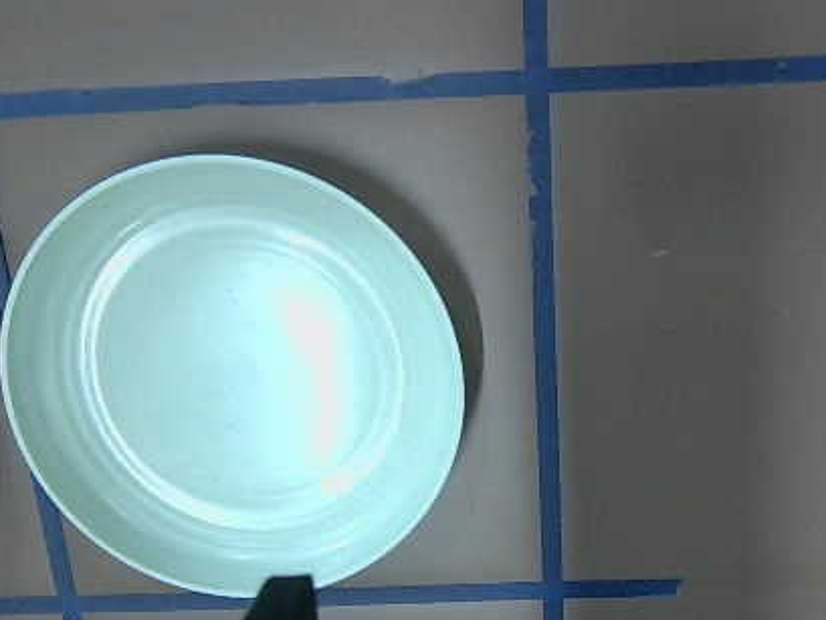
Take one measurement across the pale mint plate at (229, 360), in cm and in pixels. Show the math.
Actual size ≈ 19.6 cm
Edge pixels: (7, 405), (455, 342)
Size in pixels = √((455 - 7)² + (405 - 342)²) = 452 px
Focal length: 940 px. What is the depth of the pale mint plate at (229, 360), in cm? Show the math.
Depth = focal length · actual size / size in pixels = 940 · 19.6 / 452 = 40.8 cm
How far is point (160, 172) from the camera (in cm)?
37.8
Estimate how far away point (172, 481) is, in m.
0.434
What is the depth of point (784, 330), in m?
0.417
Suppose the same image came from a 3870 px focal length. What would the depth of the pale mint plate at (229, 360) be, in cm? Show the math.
Depth = focal length · actual size / size in pixels = 3870 · 19.6 / 452 = 167.8 cm
